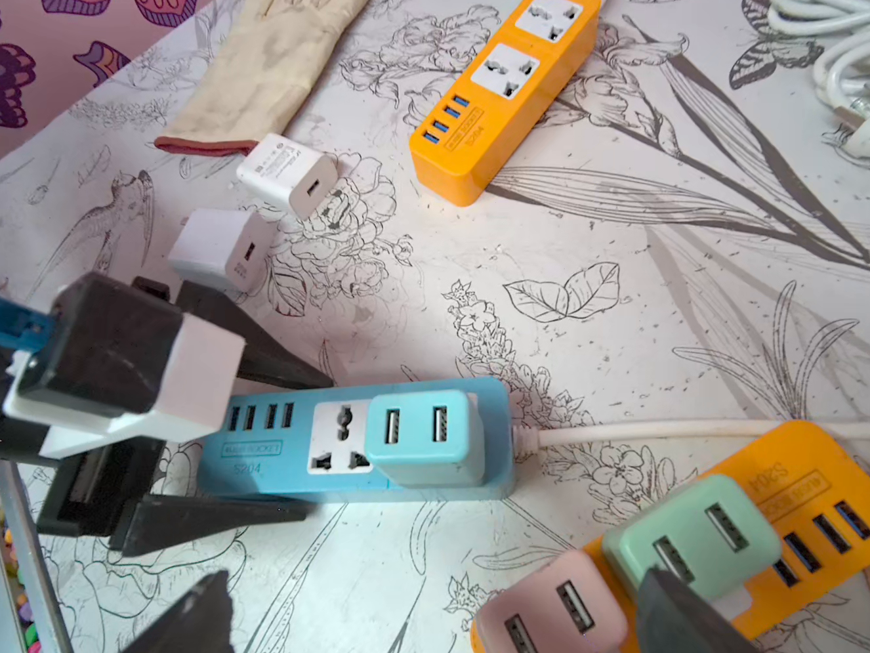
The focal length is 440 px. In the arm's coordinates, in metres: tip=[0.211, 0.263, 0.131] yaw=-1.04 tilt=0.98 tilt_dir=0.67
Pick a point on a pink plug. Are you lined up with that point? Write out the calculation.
Pink plug: pixel (551, 623)
Where the gripper would land if lowered vertically: (468, 604)
Offset right in the image ~ 0.024 m
Offset up in the image ~ -0.005 m
Image right, in the arm's axes = (cos(yaw), sin(yaw)) = (cos(-1.04), sin(-1.04)) = (0.506, -0.862)
Image up, in the arm's axes = (-sin(yaw), cos(yaw)) = (0.862, 0.506)
Move = offset right * image right + offset up * image up = 0.024 * (0.506, -0.862) + (-0.005) * (0.862, 0.506) = (0.008, -0.023) m
Goal = tip + move = (0.211, 0.263) + (0.008, -0.023) = (0.219, 0.240) m
Length of the move = sqrt(0.008**2 + (-0.023)**2) = 0.024 m
Lined up (within 0.02 m)? 0.024 >= 0.02, so no
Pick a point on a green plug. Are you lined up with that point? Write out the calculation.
Green plug: pixel (695, 541)
Where the gripper would land if lowered vertically: (468, 604)
Offset right in the image ~ 0.068 m
Offset up in the image ~ 0.015 m
Image right, in the arm's axes = (cos(yaw), sin(yaw)) = (cos(-1.04), sin(-1.04)) = (0.506, -0.862)
Image up, in the arm's axes = (-sin(yaw), cos(yaw)) = (0.862, 0.506)
Move = offset right * image right + offset up * image up = 0.068 * (0.506, -0.862) + 0.015 * (0.862, 0.506) = (0.047, -0.051) m
Goal = tip + move = (0.211, 0.263) + (0.047, -0.051) = (0.258, 0.212) m
Length of the move = sqrt(0.047**2 + (-0.051)**2) = 0.069 m
Lined up (within 0.02 m)? 0.069 >= 0.02, so no
